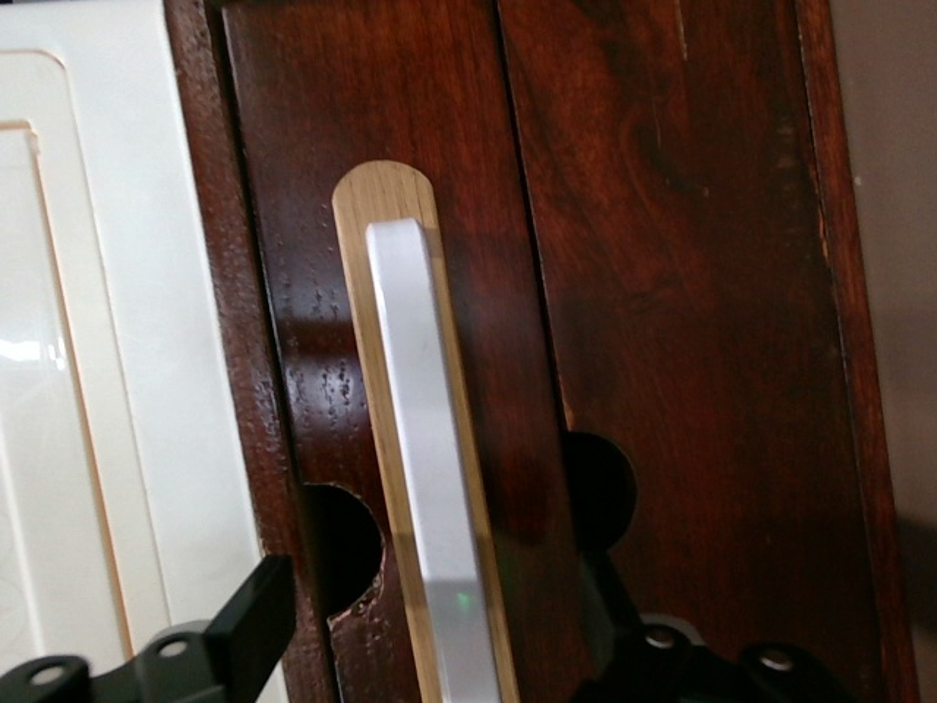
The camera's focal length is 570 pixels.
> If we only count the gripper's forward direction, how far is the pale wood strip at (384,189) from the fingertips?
11 millimeters.
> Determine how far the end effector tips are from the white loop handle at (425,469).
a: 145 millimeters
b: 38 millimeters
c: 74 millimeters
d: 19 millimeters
b
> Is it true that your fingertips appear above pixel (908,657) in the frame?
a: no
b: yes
b
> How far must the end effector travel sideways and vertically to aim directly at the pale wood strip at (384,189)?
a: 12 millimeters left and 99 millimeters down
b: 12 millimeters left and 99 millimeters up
b
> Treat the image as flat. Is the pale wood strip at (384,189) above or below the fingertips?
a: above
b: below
a
